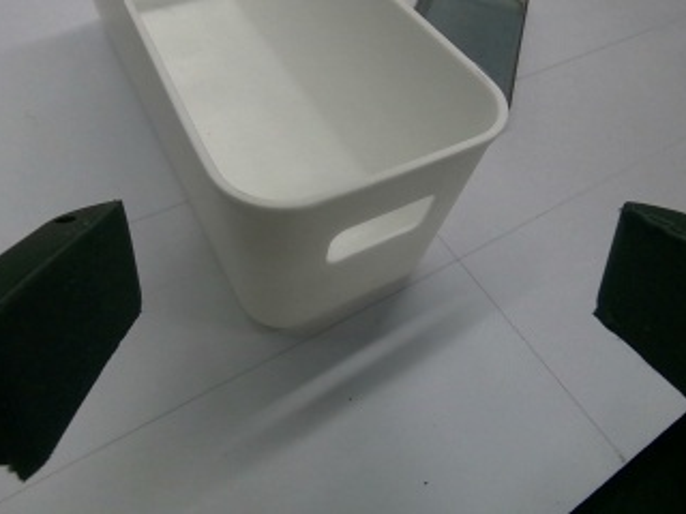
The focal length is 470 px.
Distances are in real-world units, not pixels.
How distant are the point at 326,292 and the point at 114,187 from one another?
0.129m

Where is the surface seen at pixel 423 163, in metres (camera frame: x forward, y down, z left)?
(0.128, -0.026, -0.022)

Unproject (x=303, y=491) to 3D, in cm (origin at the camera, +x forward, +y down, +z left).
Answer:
(16.5, 8.4, 1.4)

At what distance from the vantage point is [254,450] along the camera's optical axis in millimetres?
171

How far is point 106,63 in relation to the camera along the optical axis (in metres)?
0.278

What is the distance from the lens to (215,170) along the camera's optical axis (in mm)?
118

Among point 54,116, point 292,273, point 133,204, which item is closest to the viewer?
point 292,273

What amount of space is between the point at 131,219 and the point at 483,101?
0.542 ft

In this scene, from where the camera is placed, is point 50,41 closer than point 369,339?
No

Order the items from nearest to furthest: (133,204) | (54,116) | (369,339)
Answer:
(369,339)
(133,204)
(54,116)

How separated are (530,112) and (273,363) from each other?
0.225 meters

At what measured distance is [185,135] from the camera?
5.12 inches

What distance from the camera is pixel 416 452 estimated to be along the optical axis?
17.6cm

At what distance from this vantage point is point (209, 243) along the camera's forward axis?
0.217 metres

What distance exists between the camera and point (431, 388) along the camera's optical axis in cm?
19.1

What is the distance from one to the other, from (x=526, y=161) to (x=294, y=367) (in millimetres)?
179

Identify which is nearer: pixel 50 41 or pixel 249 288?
pixel 249 288

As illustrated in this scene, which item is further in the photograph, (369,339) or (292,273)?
(369,339)

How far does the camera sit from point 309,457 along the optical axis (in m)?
0.171

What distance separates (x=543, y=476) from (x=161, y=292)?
0.563ft

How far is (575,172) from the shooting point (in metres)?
0.269

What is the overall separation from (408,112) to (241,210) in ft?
0.341

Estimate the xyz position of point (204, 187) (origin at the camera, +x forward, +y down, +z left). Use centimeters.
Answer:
(13.8, -2.1, 4.1)
